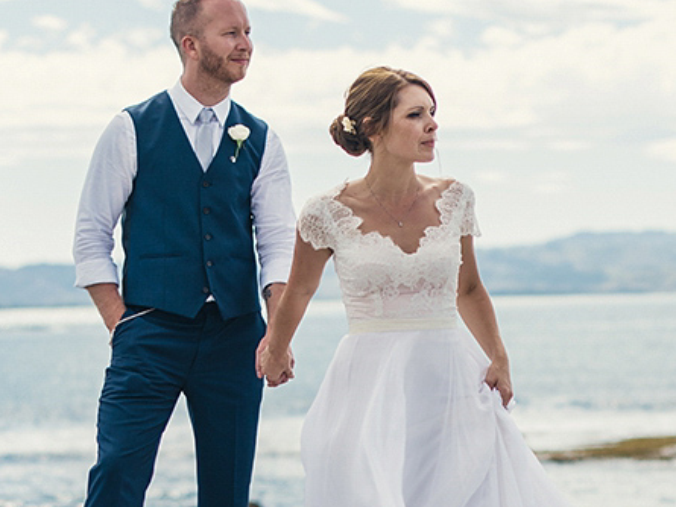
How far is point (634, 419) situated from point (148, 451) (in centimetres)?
3877

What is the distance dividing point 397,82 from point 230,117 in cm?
102

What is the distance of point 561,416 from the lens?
43603 mm

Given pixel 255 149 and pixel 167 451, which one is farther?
pixel 167 451

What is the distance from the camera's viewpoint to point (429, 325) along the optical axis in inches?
175

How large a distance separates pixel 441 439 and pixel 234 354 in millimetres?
1195

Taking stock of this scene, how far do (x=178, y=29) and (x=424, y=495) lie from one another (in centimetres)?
224

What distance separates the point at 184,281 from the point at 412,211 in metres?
1.05

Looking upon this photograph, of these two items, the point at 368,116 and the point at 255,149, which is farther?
the point at 255,149

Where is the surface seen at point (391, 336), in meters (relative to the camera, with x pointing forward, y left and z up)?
(4.42, -0.19, -0.30)

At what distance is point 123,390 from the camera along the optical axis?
16.0ft

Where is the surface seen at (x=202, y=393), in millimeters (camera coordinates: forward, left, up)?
(5096, 574, -596)

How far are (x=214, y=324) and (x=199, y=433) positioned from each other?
0.52 meters

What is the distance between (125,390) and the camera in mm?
4888

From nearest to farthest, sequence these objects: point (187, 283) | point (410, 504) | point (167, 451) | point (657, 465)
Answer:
point (410, 504), point (187, 283), point (657, 465), point (167, 451)

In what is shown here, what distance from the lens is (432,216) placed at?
4.52 m

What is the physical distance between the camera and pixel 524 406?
49.1 meters

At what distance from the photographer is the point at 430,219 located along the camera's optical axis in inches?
177

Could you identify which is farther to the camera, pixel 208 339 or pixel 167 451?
pixel 167 451

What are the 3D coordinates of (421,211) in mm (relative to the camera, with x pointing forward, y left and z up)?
(4522, -309, 152)

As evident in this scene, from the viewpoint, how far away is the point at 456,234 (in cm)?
450

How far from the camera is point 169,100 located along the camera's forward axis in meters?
5.11

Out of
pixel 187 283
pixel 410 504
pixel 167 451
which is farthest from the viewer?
pixel 167 451
